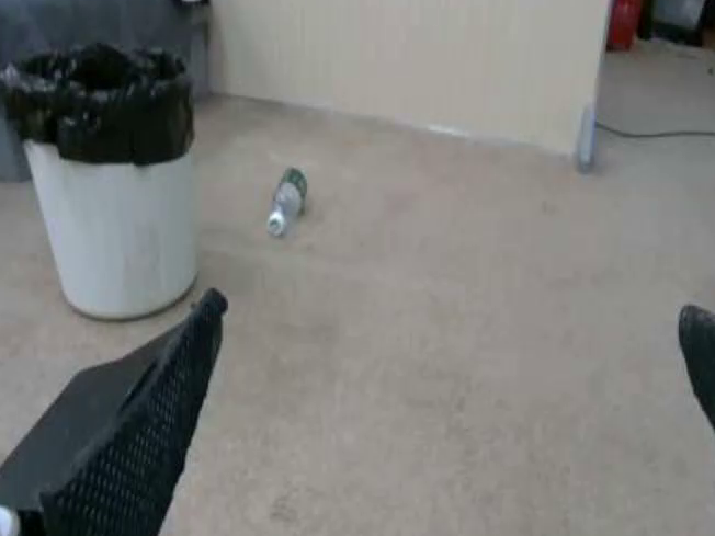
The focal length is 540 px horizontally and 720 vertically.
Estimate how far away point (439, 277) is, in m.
0.962
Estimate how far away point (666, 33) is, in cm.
398.6
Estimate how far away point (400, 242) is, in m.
1.055
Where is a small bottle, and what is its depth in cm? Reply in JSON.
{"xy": [290, 198], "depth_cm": 106.2}
